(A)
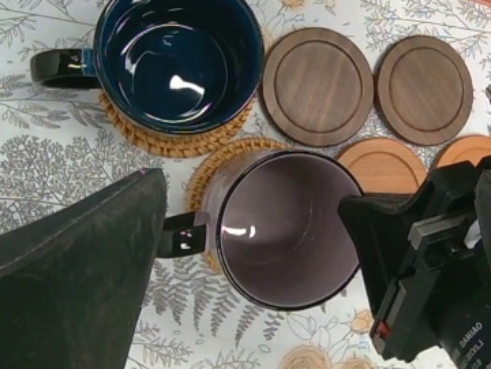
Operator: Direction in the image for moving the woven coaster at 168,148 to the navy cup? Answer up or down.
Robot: up
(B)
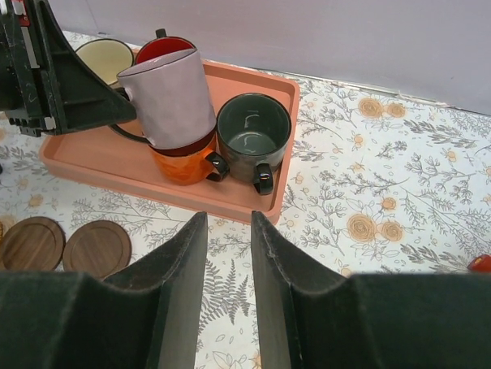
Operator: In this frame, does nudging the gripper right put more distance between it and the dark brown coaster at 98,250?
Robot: yes
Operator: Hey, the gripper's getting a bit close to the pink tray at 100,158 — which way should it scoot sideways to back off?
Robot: right
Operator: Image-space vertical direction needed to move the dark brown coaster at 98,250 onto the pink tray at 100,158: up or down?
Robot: up
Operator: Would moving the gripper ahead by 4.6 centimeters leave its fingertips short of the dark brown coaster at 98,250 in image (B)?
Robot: yes
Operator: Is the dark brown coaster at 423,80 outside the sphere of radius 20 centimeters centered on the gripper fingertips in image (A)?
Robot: yes
